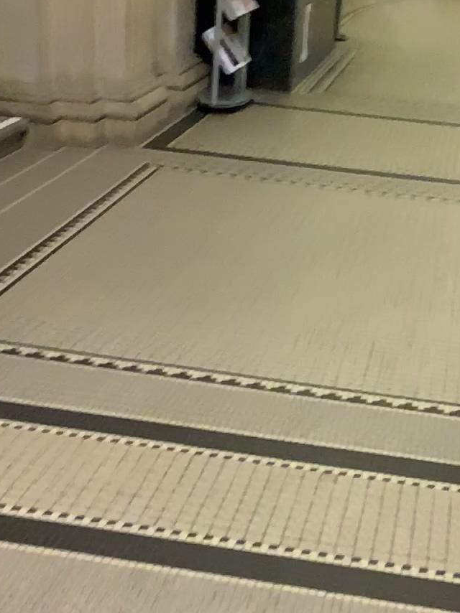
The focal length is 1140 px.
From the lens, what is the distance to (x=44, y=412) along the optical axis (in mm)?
3296

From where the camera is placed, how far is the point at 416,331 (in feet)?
13.4

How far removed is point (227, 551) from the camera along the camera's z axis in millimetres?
2654

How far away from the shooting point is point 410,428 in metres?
3.33

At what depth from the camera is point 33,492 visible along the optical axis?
9.38 feet

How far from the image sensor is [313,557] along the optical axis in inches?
104

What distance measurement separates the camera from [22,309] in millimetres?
4047

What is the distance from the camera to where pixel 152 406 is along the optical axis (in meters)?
3.37
